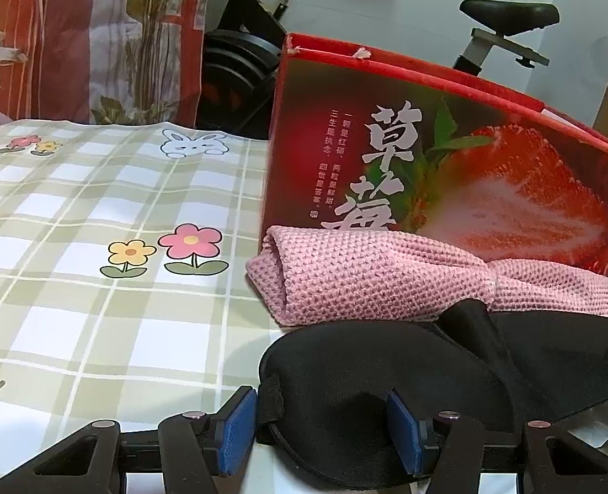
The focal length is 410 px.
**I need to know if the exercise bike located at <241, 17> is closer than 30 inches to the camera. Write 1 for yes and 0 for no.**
0

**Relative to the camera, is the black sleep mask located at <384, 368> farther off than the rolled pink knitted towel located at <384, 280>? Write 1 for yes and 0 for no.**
0

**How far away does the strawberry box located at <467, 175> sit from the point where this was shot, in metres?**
0.222 metres

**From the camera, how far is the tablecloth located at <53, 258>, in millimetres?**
226 millimetres

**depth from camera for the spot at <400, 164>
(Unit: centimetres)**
21.9 centimetres

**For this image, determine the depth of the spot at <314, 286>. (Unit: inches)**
7.9 inches

